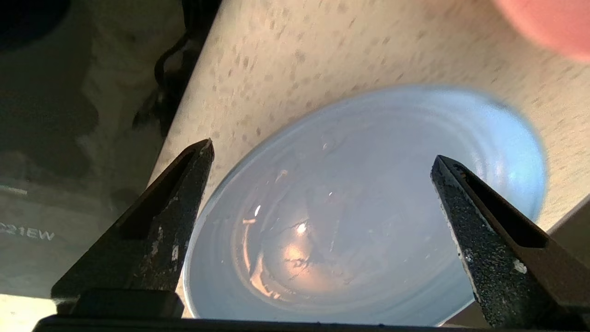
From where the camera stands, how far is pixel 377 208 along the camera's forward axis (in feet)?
0.603

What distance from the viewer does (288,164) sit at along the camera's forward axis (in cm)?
15.4

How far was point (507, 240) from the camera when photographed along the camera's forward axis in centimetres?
7.4

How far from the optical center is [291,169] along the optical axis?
0.156 m

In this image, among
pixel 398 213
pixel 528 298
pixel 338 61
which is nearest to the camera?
pixel 528 298

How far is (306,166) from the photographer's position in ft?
0.513

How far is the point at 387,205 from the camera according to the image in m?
0.184

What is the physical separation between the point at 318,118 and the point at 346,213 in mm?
65

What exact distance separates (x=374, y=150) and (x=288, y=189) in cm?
5.2

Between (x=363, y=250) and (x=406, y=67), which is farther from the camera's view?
(x=363, y=250)

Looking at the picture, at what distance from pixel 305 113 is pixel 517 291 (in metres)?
0.103

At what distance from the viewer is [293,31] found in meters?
0.122

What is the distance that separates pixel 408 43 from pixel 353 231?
11.1 cm

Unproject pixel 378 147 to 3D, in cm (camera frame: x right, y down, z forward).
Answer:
(4.6, -1.3, 16.2)

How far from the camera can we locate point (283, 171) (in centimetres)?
15.5

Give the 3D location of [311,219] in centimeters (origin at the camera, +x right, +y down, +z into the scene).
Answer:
(1.0, 2.8, 17.5)

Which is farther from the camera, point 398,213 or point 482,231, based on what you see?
point 398,213

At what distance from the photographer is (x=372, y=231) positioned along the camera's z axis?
19.3cm

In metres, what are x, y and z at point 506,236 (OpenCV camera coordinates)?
(0.054, 0.017, 0.075)

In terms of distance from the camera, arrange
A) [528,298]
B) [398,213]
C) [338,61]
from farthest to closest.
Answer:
[398,213] > [338,61] > [528,298]

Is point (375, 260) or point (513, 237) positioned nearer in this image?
point (513, 237)
